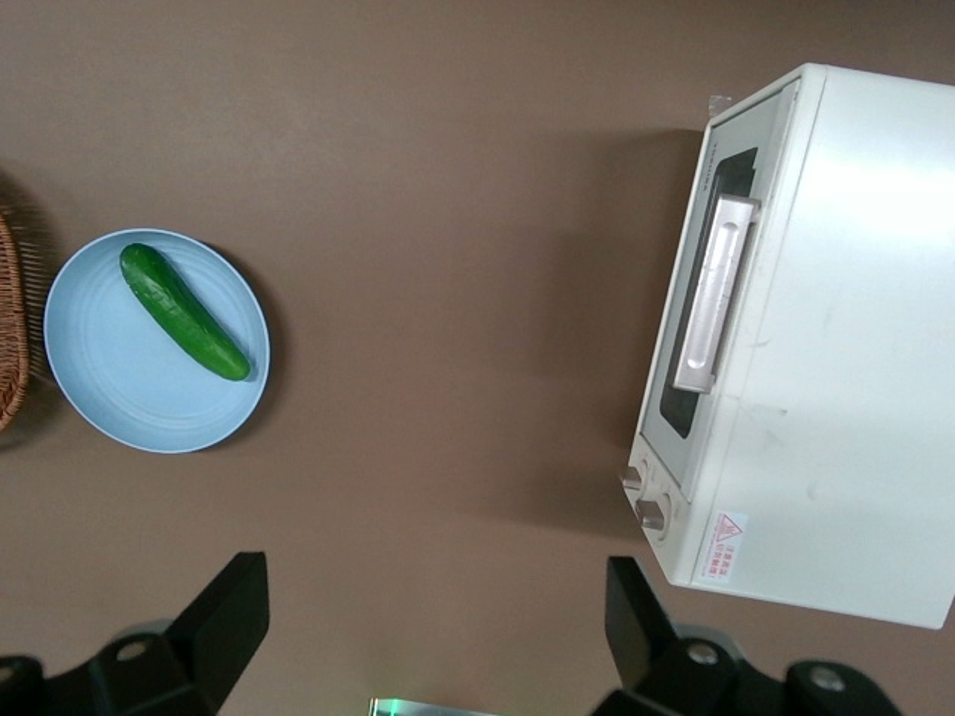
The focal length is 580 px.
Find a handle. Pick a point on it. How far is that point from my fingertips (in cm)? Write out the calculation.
Where the fingertips would meet: at (448, 556), depth: about 15.5 cm
Handle: at (734, 215), depth: about 37.4 cm
Ahead = object depth - fingertip depth = 37.4 - 15.5 = 21.9 cm
Right of the fingertips: about 17.3 cm
Down from the fingertips: about -14.7 cm
Straight-line distance = sqrt(ahead^2 + right^2 + down^2) = sqrt(21.9^2 + 17.3^2 + (-14.7)^2) = 31.5 cm
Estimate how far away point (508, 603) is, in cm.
64.6
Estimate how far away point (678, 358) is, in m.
0.402
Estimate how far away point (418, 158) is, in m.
0.554
